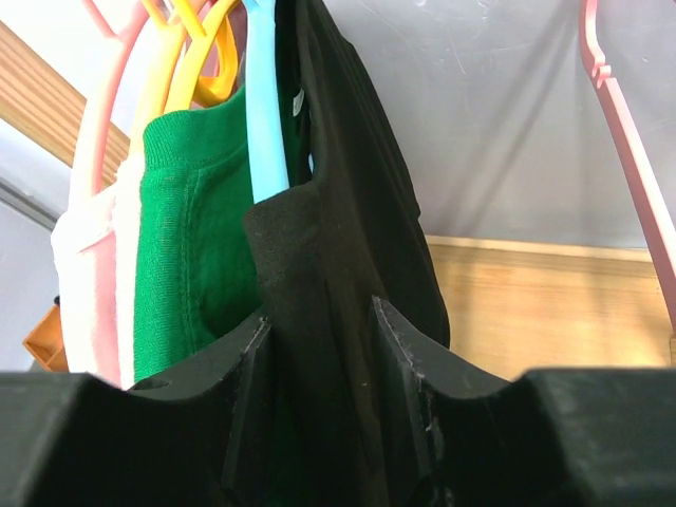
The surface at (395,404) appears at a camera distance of 4 inches.
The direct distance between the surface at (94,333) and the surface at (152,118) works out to 3 inches.
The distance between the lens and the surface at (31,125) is 11 inches.
